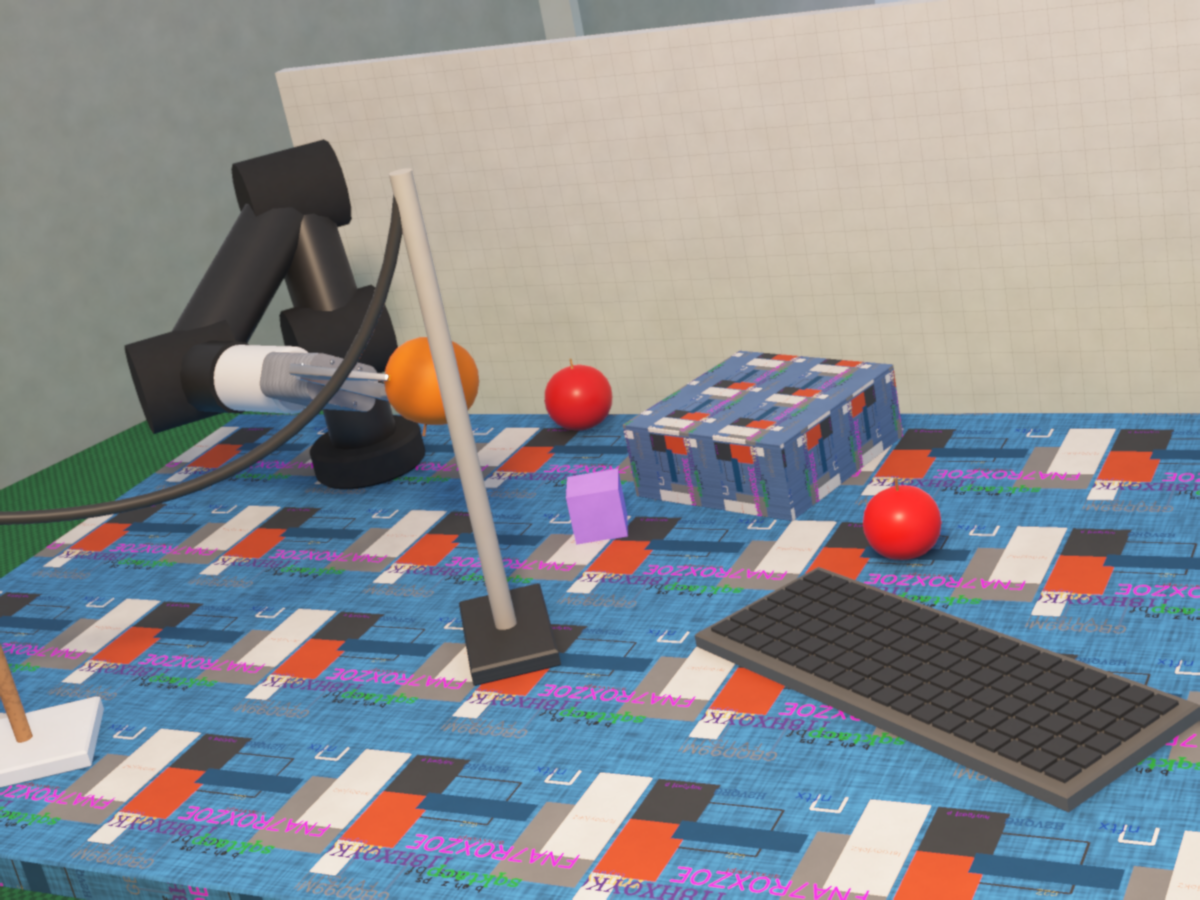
For this photo, is the box at pixel (764, 433) or the keyboard at pixel (952, 685) closer to the camera?
The keyboard

Distance from camera to pixel (20, 206): does it exceed 2 m?
Yes

which of pixel (920, 459) and pixel (996, 738) does the camera see from farther away
Pixel (920, 459)

How much distance lies between the keyboard at pixel (952, 685) and the box at pixel (764, 433), point to point?
0.38 m

how much deeper in the frame is the block at pixel (596, 506) than pixel (692, 873)
0.46 m

which of pixel (653, 721) and pixel (605, 428) does the camera see from farther away
Pixel (605, 428)

Please determine how far apart pixel (996, 738) and the block at pixel (596, 506) are.
0.51 m

